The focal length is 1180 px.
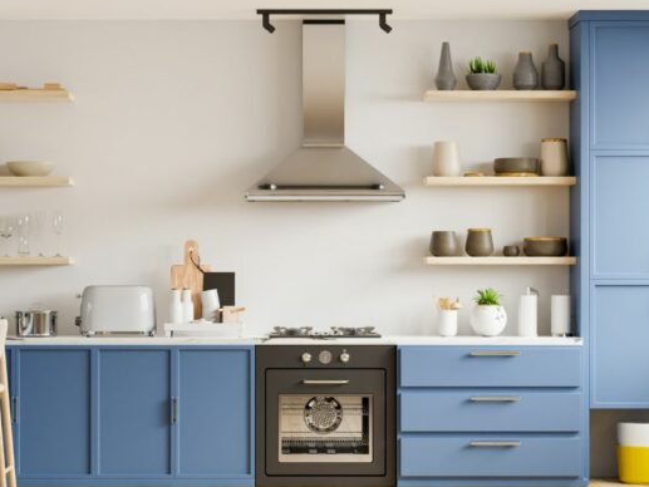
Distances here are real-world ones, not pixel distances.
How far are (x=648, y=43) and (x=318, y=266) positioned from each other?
2233 mm

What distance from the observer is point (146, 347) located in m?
6.35

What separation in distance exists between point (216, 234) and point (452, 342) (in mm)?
1519

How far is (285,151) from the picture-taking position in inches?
273

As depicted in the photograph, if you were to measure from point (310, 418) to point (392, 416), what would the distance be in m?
0.44

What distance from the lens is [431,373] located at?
6.39 m

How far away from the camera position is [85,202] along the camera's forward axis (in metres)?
6.87

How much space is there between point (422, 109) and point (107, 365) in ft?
7.67

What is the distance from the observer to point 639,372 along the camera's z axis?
663cm

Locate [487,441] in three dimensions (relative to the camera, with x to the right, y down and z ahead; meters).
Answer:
(0.88, 1.06, 6.39)

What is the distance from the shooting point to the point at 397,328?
6.93 m

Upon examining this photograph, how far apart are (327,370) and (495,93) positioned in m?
1.82

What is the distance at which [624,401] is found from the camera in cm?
664

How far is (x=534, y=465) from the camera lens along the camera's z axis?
6.40 m

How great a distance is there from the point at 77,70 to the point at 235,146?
1.02 meters

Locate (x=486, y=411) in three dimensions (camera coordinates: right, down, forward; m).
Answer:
(0.87, 0.90, 6.41)

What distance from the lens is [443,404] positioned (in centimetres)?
639

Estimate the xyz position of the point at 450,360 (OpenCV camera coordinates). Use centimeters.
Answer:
(68, 63, 640)
